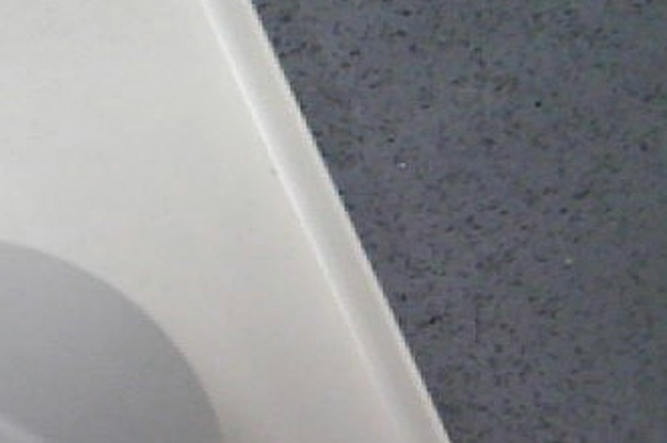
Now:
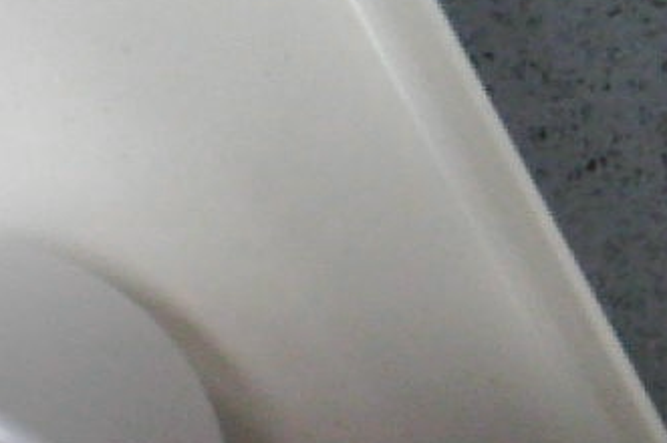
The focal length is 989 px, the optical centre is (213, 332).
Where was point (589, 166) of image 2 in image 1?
[431, 320]
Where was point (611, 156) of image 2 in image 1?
[445, 316]
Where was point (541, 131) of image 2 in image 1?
[402, 296]
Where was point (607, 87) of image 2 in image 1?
[444, 273]
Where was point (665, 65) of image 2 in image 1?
[480, 264]
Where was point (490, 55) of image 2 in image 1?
[374, 245]
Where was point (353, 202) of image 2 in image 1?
[285, 326]
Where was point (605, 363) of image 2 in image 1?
out of view
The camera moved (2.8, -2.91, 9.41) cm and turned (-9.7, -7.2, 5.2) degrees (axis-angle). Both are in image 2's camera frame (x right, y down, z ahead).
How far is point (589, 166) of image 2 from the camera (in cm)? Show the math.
Match in image 1: (431, 320)
Lens distortion: small
Corrected for the turn = (431, 320) rotated by (9.7, 7.2, -5.2) degrees = (561, 120)
Disparity in y = 120 − 166 = -46 px
Pixels from centre = 120 − 332 = -212 px
Depth = (focal length × move down − pixels from centre × move ahead) / disparity = (989 × (-2.91) − (-212) × 9.41) / (-46) = (-2877.99 − (-1994.92)) / (-46) = -883.07 / (-46) = 19.2 cm
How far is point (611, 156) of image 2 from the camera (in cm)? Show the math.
Match in image 1: (445, 316)
Lens distortion: small
Corrected for the turn = (445, 316) rotated by (9.7, 7.2, -5.2) degrees = (577, 114)
Disparity in y = 114 − 156 = -42 px
Pixels from centre = 114 − 332 = -218 px
Depth = (focal length × move down − pixels from centre × move ahead) / disparity = (989 × (-2.91) − (-218) × 9.41) / (-42) = (-2877.99 − (-2051.38)) / (-42) = -826.61 / (-42) = 19.7 cm
